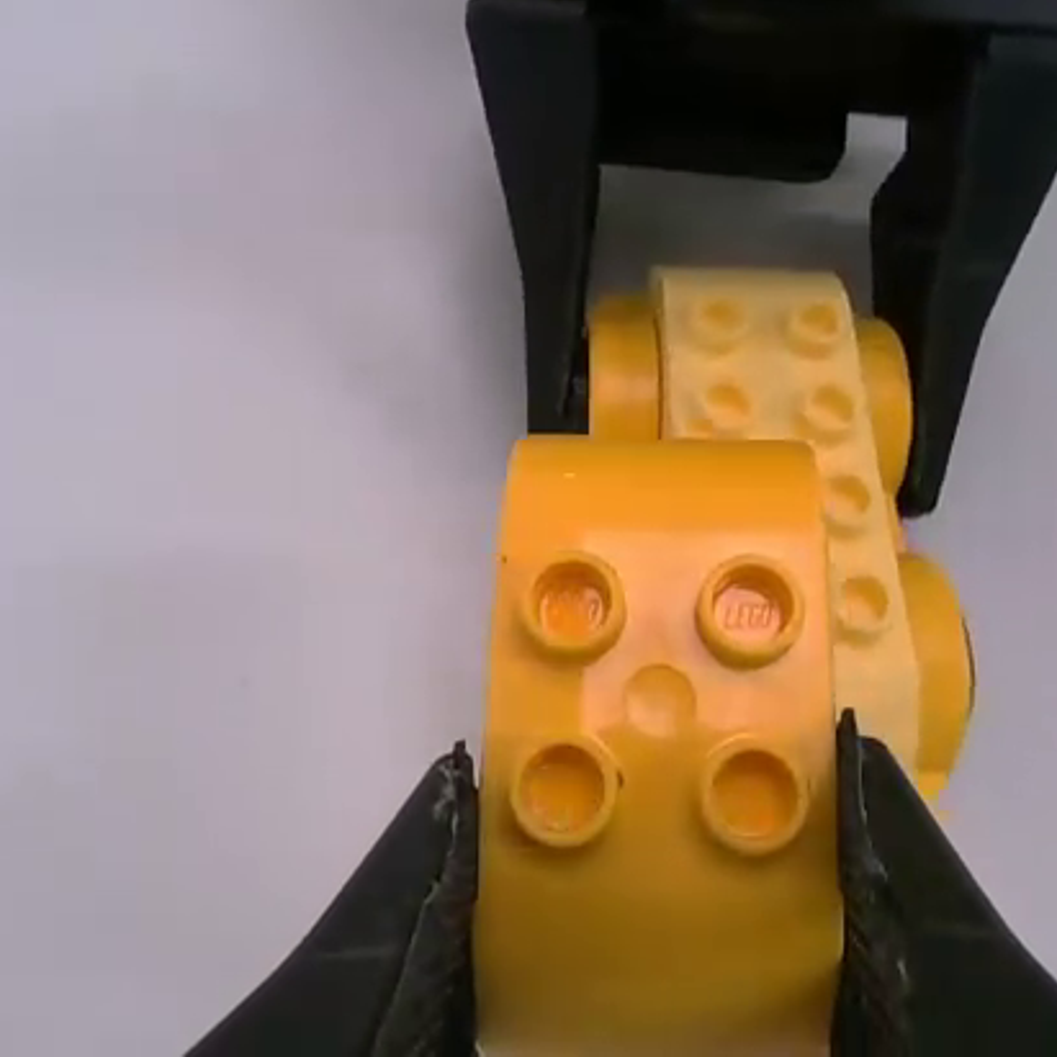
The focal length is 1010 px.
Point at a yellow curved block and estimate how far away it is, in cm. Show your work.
Location: (621, 325)
Edge pixels: (590, 369), (657, 369)
Size in pixels = 657 - 590 = 67 px
Real size ≈ 1.1 cm
Depth = focal length × real size / size in pixels = 1010 × 1.1 / 67 = 16.6 cm
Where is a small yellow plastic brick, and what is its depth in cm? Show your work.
Location: (718, 798)
Edge pixels: (484, 747), (831, 747)
Size in pixels = 831 - 484 = 347 px
Real size ≈ 3.1 cm
Depth = focal length × real size / size in pixels = 1010 × 3.1 / 347 = 9.0 cm
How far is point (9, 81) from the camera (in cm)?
23.3
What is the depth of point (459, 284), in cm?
21.4
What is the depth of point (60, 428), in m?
0.189
